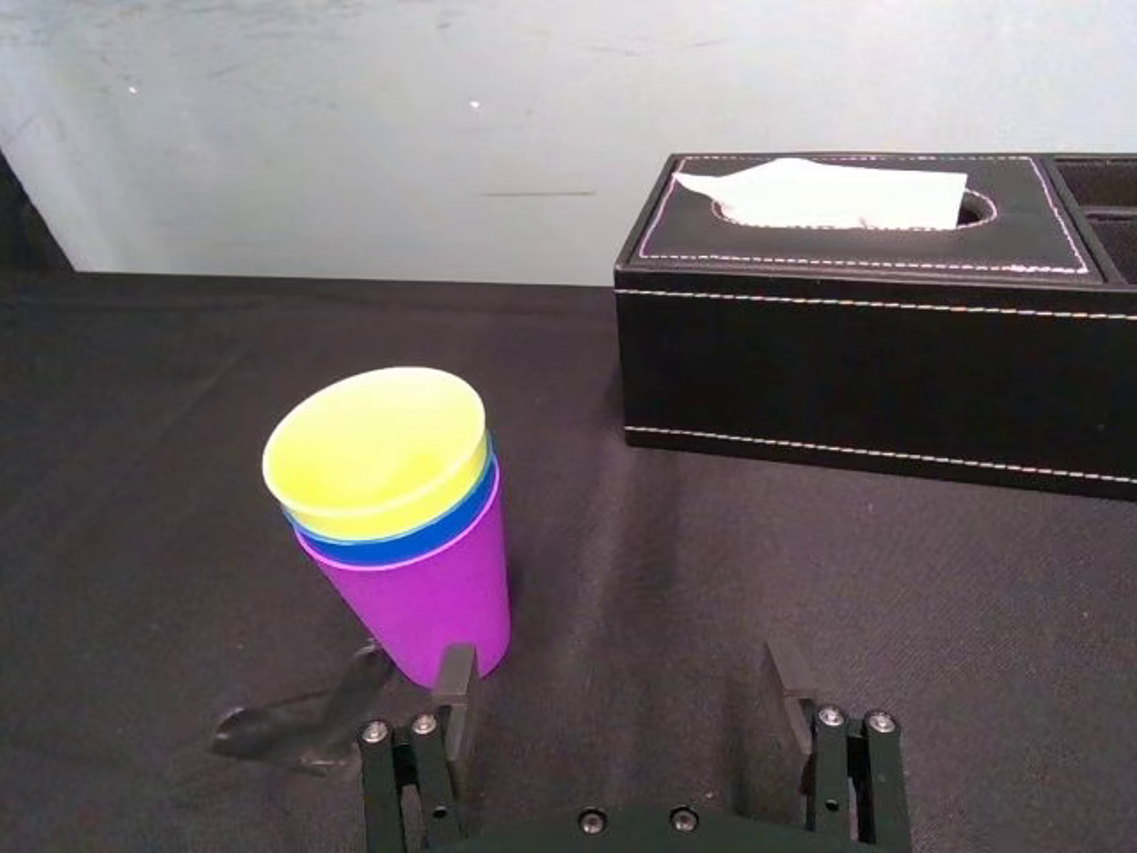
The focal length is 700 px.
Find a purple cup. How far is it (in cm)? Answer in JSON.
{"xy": [436, 599], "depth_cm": 20.8}
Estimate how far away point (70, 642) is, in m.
0.29
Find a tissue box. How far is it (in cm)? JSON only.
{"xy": [962, 354], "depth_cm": 25.9}
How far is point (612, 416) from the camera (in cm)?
35.9
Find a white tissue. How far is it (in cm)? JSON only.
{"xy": [779, 194], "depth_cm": 29.9}
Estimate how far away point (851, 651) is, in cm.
24.6
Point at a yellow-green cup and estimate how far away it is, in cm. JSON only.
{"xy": [381, 452], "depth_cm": 23.2}
